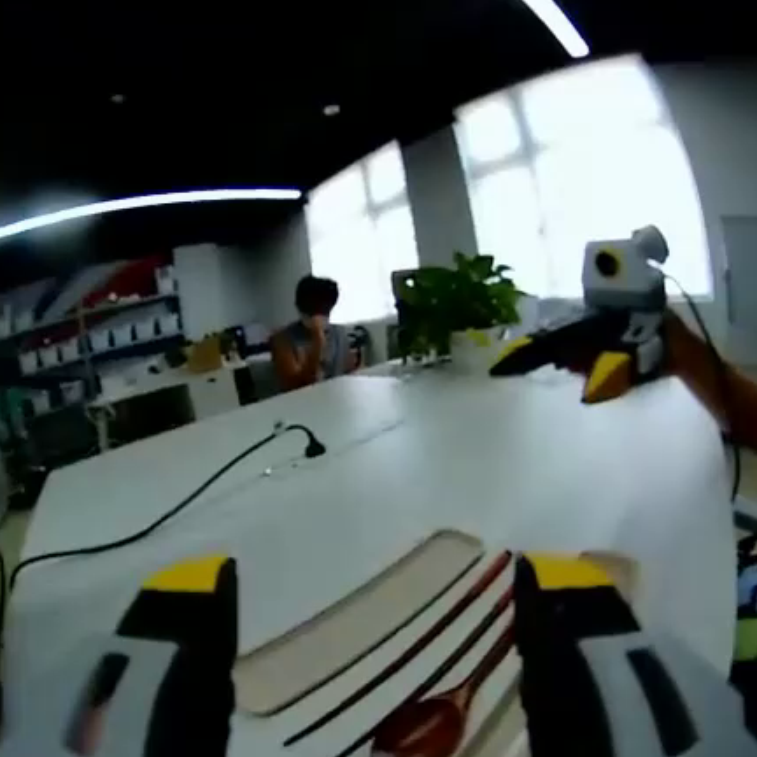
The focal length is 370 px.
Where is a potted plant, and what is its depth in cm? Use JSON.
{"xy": [456, 311], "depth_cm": 105.2}
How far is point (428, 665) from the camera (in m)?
0.192
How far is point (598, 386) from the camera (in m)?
0.213
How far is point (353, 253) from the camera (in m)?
3.623
